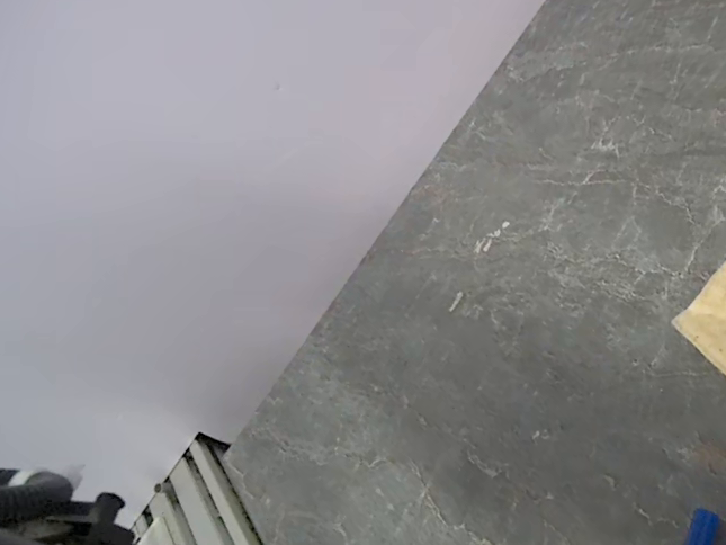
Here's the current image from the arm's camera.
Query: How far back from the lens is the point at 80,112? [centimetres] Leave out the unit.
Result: 70.3
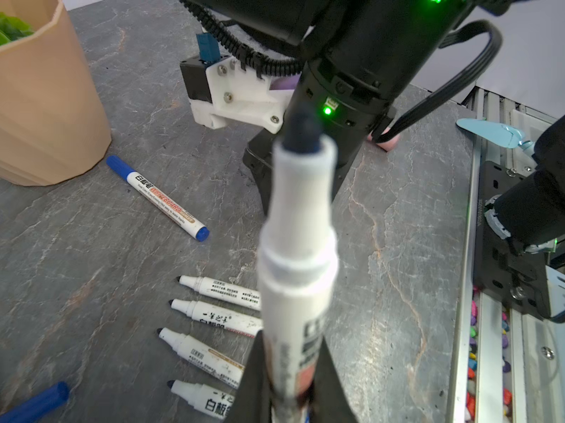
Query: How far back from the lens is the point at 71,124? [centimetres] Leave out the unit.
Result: 20.9
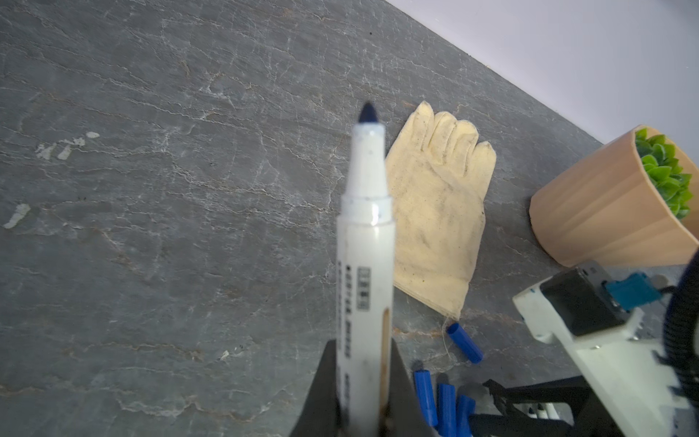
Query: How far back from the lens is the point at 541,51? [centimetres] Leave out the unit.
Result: 42.7
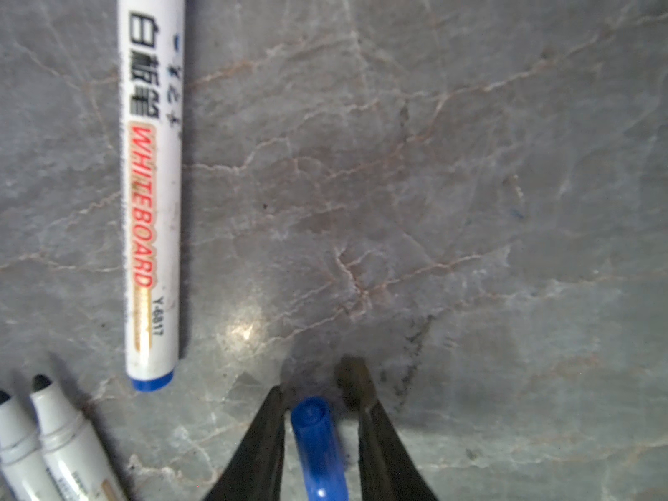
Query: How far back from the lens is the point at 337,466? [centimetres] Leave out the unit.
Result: 9.2
